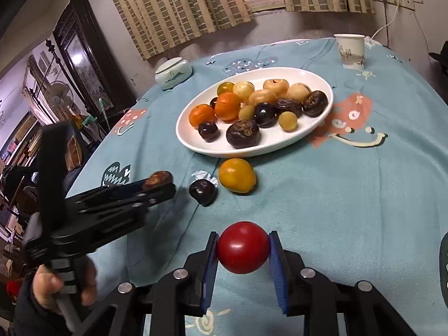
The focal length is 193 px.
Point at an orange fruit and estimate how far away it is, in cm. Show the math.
Pixel: (237, 175)
Endpoints: (220, 165), (255, 185)
Size in the image = sqrt((255 - 220)^2 + (185 - 165)^2) = 40 px
Real size: about 4.3 cm
Distance = focal length * real size / size in the image = 193 * 4.3 / 40 = 20.7 cm
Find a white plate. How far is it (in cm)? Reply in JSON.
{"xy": [197, 140], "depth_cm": 28.0}
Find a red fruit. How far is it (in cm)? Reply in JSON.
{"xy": [243, 248], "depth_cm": 10.2}
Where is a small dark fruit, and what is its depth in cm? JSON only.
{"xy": [202, 191], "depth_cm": 21.2}
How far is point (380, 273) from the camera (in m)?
0.12
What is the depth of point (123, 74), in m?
1.26
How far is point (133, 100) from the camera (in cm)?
142.2
